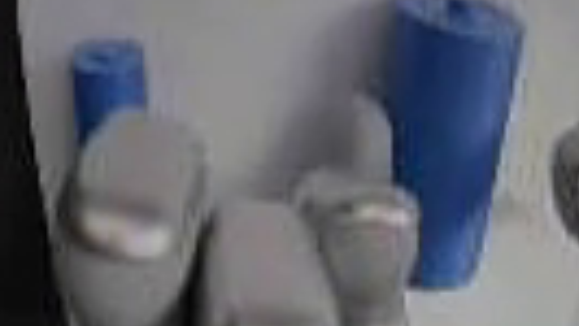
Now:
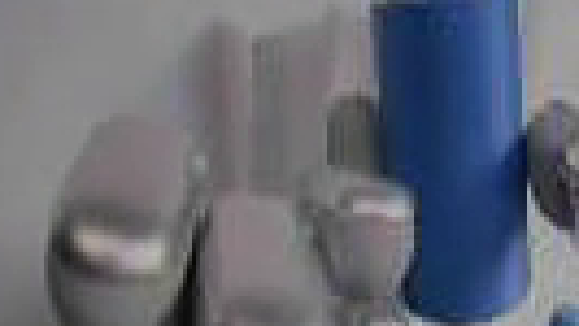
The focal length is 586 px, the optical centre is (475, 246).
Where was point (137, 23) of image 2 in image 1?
out of view
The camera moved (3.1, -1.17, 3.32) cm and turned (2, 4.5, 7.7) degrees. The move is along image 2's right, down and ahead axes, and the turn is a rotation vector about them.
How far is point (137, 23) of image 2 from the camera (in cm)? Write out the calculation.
In image 1: out of view, so can't triangulate
Depth ≈ 10.6 cm
